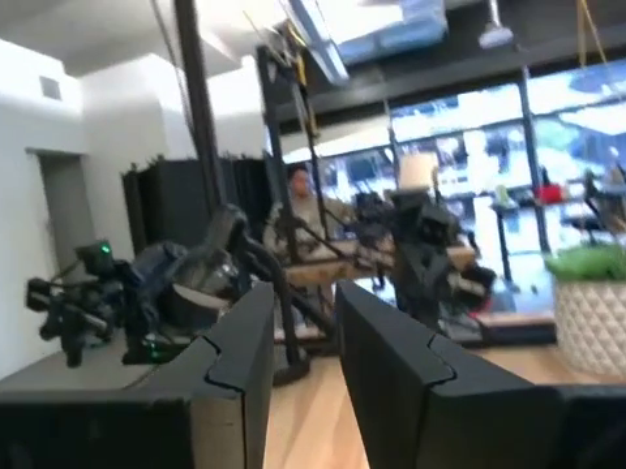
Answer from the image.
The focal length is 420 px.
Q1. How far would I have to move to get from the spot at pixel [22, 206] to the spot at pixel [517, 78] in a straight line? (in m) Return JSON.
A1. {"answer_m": 5.04}

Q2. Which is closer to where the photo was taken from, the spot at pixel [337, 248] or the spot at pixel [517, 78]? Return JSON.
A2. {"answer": "spot at pixel [337, 248]"}

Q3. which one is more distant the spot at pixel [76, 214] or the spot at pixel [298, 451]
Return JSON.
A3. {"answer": "spot at pixel [76, 214]"}

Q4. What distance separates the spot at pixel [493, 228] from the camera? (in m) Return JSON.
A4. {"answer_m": 4.36}

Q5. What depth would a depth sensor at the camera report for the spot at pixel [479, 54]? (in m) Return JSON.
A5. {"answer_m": 4.48}

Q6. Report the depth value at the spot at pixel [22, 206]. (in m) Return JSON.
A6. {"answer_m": 3.76}

